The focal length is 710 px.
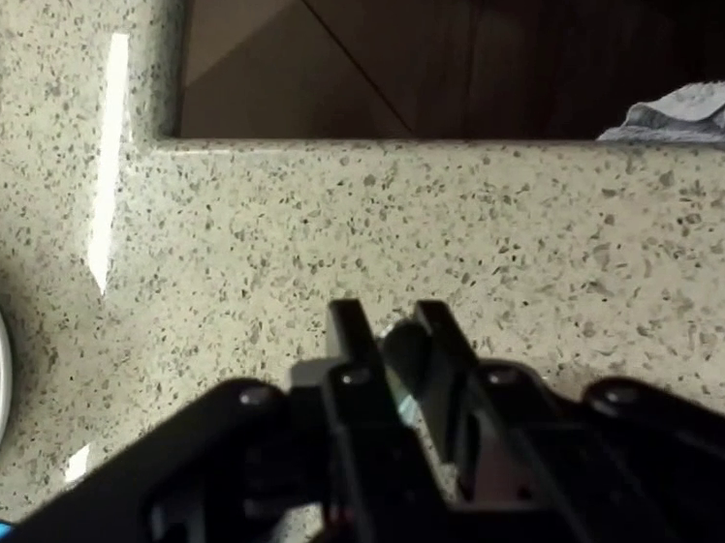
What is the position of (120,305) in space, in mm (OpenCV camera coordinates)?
(-130, 18, 368)

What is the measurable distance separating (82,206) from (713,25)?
1.049 m

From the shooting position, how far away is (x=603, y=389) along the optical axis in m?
0.128

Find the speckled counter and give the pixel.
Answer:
(262, 243)

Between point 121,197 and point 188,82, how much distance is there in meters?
0.104

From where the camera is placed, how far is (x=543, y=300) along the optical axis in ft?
1.031

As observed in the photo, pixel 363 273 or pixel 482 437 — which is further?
pixel 363 273

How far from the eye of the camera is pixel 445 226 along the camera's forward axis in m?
0.327

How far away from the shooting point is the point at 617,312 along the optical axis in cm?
30.6

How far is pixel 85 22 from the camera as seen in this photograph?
1.268ft

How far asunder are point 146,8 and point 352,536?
0.361m

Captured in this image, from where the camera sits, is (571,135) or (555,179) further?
(571,135)

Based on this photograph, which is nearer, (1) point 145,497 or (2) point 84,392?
(1) point 145,497

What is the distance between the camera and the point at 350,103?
2.575 ft

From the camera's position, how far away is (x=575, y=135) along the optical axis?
1161mm

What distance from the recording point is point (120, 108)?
37.7 cm

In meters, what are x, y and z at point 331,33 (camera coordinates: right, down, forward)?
(-0.032, -0.235, 0.709)
